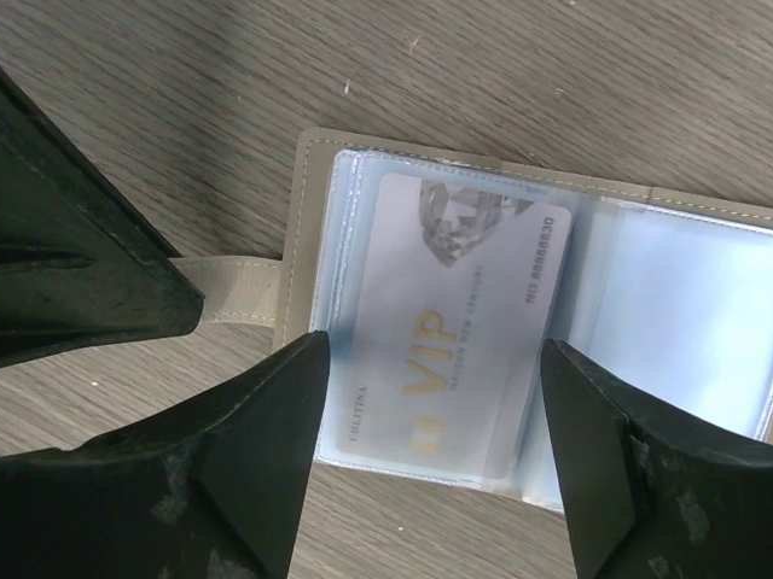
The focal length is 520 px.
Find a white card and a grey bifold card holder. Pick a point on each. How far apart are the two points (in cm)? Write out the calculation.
White card: pixel (435, 368), depth: about 15.5 cm
Grey bifold card holder: pixel (464, 256), depth: about 14.8 cm
Offset in the image plane: about 3.4 cm
Depth offset = 15.5 - 14.8 = 0.7 cm
Straight-line distance = sqrt(offset in the image plane^2 + depth offset^2) = sqrt(3.4^2 + 0.7^2) = 3.5 cm
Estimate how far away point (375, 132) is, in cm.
15.3
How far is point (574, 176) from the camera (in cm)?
15.1
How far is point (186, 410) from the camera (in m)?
0.092
